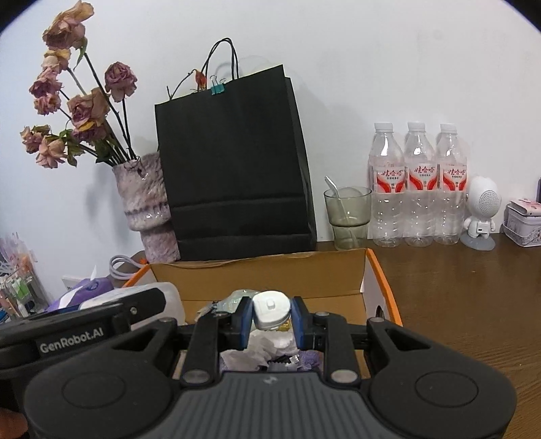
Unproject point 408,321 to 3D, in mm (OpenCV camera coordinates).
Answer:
(167, 95, 261)

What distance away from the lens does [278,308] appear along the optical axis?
12.3 centimetres

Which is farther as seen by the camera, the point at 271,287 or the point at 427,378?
the point at 271,287

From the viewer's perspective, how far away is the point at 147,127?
500 mm

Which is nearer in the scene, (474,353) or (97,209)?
(474,353)

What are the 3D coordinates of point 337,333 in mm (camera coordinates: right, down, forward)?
(23, 31, 81)

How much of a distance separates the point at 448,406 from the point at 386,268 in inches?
14.44

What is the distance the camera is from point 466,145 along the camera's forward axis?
13.75 inches

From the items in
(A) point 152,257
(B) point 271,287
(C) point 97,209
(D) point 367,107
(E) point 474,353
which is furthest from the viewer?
(C) point 97,209

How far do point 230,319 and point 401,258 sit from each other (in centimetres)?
37.9

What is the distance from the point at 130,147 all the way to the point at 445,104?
0.603 metres

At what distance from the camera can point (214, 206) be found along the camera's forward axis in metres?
0.419

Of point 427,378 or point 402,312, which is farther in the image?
point 402,312

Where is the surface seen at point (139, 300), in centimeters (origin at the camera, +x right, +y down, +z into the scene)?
(-8.2, 3.6, 13.9)

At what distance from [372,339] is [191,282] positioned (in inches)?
12.81

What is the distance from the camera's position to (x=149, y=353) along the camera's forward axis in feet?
0.207

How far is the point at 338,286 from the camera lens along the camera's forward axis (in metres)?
0.324

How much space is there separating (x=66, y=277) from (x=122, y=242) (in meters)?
0.619

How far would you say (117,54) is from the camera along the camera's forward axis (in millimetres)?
419

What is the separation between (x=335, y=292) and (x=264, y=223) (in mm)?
159

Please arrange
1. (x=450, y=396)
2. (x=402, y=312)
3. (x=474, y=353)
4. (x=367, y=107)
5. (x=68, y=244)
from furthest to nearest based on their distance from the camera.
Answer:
1. (x=68, y=244)
2. (x=367, y=107)
3. (x=402, y=312)
4. (x=474, y=353)
5. (x=450, y=396)

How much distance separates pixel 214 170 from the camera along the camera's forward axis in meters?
0.394

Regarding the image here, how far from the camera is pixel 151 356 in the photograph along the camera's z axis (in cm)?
6.2
